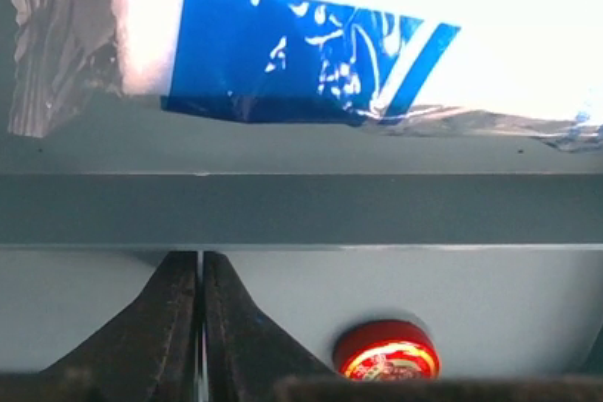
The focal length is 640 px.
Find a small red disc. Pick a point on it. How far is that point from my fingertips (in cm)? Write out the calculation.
Where the fingertips would meet: pixel (198, 265), depth ≈ 14.9 cm
Small red disc: pixel (383, 352), depth ≈ 16.4 cm
Ahead = object depth - fingertip depth = 16.4 - 14.9 = 1.5 cm
Right of the fingertips ≈ 4.7 cm
Down from the fingertips ≈ 2.4 cm
Straight-line distance = sqrt(ahead^2 + right^2 + down^2) = sqrt(1.5^2 + 4.7^2 + 2.4^2) = 5.5 cm
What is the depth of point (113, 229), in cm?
12.9
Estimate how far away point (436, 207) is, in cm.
13.5
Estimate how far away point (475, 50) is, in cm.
11.2
